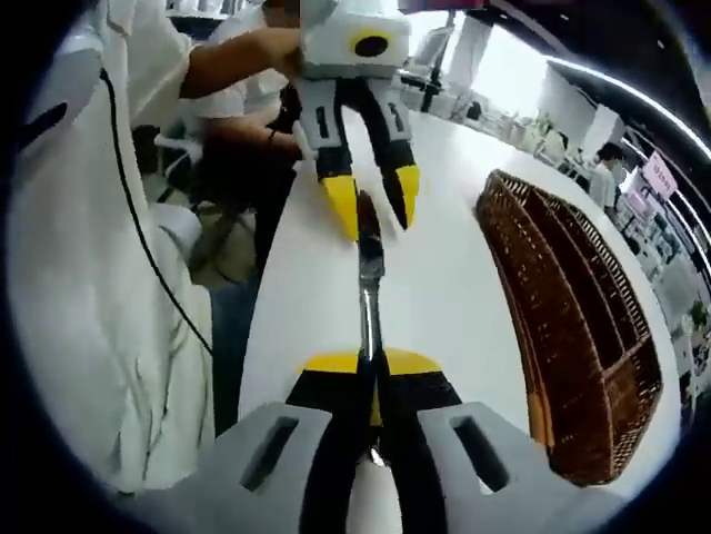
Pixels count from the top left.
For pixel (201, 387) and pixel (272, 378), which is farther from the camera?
Farther: pixel (201, 387)
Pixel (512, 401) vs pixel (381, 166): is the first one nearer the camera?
yes
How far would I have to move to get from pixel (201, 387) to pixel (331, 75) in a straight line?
Close to 33.9 centimetres.
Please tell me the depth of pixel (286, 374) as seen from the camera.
Roughly 10.7 centimetres from the viewpoint.
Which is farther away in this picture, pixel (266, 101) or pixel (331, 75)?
I think pixel (266, 101).
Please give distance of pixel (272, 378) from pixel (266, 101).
Around 77.6 centimetres, point to point.
